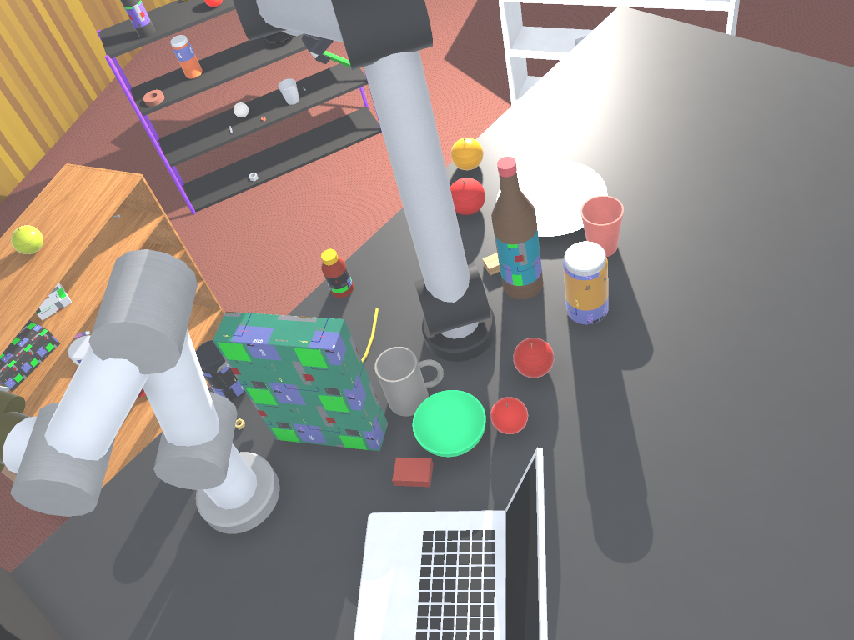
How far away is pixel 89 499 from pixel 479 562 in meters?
0.551

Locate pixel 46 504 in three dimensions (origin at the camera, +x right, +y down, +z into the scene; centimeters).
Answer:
(-48.4, 23.5, 104.3)

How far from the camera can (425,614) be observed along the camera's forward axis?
3.873 ft

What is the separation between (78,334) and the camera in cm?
234.5

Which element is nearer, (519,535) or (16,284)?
(519,535)

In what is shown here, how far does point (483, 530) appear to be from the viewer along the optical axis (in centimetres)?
124.5

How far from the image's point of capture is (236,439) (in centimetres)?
144.5

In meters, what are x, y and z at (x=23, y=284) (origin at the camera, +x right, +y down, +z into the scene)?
(-1.025, -0.090, 2.083)

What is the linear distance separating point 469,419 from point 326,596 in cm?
36.3

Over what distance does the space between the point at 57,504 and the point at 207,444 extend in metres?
0.211

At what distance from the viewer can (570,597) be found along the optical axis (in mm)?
1171

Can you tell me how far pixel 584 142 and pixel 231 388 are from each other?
0.902 meters

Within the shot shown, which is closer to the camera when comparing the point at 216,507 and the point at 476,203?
the point at 216,507

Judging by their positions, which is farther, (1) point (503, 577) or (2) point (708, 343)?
(2) point (708, 343)

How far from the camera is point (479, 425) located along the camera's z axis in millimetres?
1356

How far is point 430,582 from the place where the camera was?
1.210m

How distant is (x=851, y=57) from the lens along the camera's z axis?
10.431ft

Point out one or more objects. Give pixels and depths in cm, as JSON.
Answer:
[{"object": "bottle", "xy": [336, 274], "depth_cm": 155.8}, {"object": "jar", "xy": [218, 372], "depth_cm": 142.9}]
